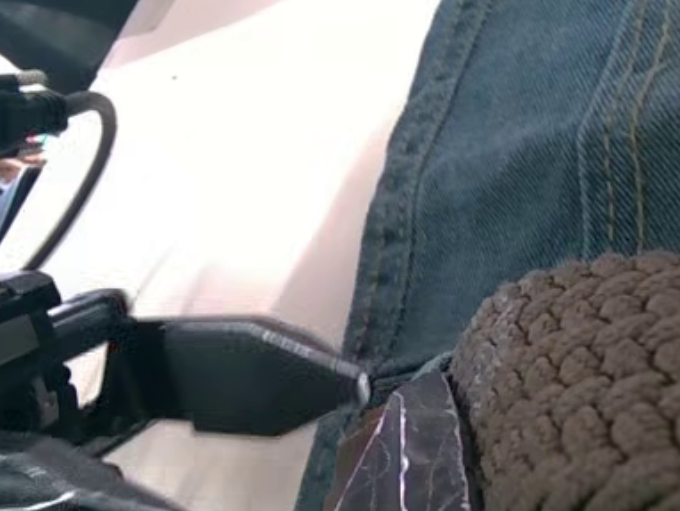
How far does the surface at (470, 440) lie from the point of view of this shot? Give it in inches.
About 2.7 inches.

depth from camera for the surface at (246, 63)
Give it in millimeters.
Maybe 380 millimeters.

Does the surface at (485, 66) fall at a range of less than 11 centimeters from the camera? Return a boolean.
False

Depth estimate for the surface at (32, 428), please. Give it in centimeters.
Somewhere near 16.1 centimeters.

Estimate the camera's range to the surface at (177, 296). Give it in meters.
Looks like 0.302 meters.

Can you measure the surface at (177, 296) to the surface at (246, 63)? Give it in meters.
Around 0.141 meters.

